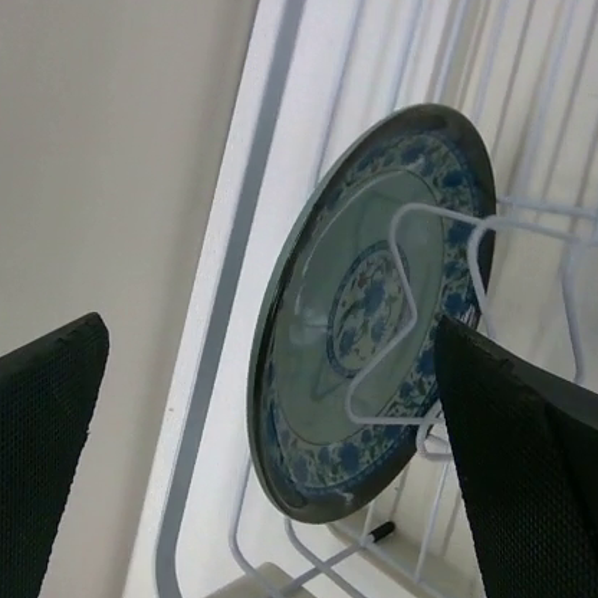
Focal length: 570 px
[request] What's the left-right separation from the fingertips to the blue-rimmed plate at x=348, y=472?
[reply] right 0.027 m
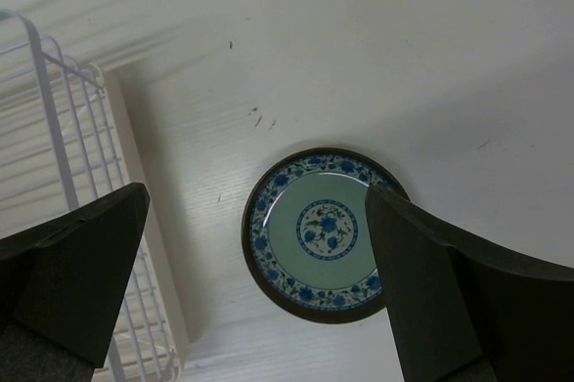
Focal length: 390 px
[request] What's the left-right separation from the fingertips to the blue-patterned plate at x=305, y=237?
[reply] right 0.038 m
